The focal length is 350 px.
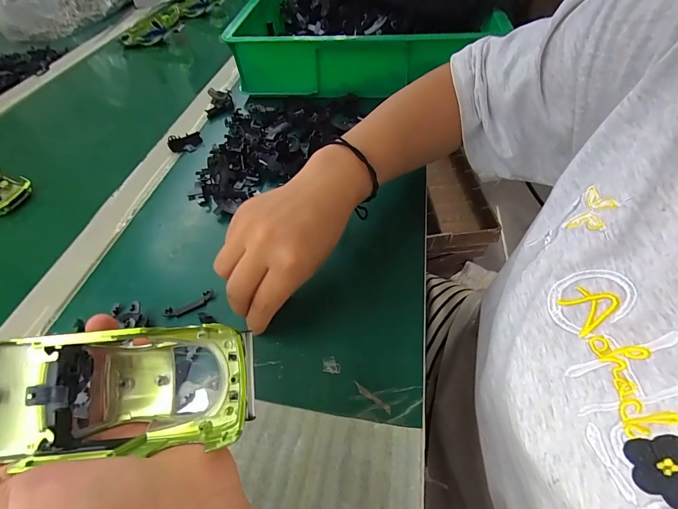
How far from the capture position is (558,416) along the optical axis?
7.57 inches

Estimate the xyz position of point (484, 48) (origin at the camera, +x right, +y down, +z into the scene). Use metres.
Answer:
(0.125, -0.177, 0.306)

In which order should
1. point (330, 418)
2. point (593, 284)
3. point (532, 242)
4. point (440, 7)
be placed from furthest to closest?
point (440, 7)
point (532, 242)
point (330, 418)
point (593, 284)

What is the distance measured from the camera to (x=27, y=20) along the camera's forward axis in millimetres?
727

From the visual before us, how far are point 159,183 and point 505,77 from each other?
36.3 cm

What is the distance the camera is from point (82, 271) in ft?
1.07

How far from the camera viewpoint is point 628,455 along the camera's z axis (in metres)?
0.16

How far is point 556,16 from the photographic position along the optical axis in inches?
9.92

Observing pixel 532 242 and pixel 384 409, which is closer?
pixel 384 409

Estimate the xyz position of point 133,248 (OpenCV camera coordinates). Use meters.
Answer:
(-0.202, -0.006, 0.348)

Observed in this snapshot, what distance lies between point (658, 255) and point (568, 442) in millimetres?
102

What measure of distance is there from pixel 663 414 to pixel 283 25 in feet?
2.40

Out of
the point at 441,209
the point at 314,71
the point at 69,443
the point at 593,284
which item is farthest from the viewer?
the point at 441,209

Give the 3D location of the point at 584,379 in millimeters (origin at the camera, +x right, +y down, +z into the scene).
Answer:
(132, 67, 191)

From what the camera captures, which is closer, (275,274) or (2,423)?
(2,423)

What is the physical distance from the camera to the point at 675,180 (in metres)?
0.17

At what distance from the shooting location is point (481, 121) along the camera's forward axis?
321mm

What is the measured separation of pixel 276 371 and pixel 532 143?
0.28 meters

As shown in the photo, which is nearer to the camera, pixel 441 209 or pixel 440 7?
pixel 440 7

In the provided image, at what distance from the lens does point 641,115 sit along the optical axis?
0.20 metres

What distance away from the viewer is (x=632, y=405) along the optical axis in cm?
16.9

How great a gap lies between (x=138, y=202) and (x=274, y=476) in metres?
0.31

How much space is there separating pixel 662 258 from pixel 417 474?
17.3 cm
